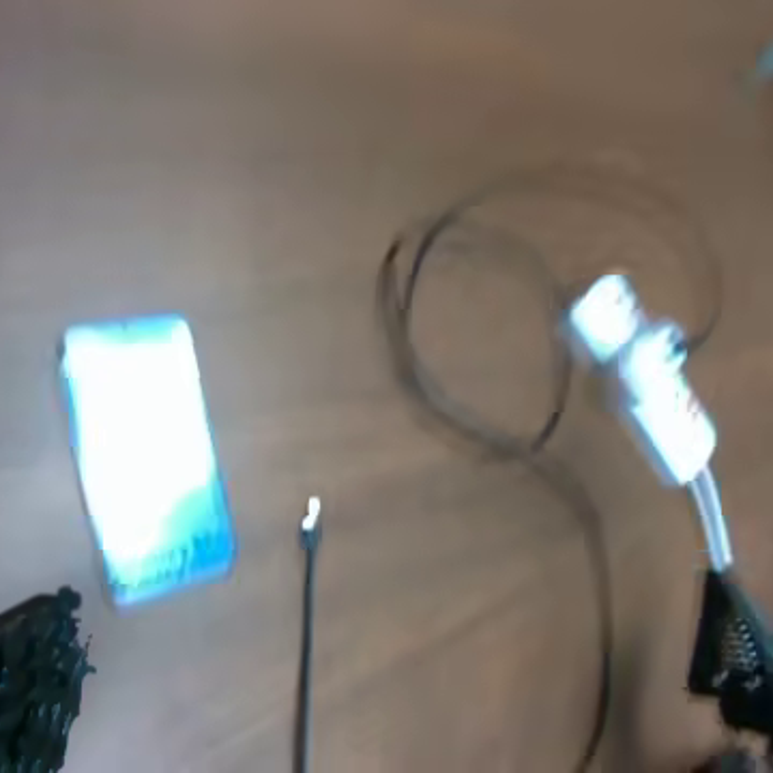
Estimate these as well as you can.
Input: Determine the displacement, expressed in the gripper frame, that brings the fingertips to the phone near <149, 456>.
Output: 0.160 m left, 0.150 m down, 0.289 m forward
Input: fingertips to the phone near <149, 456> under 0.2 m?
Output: Nope
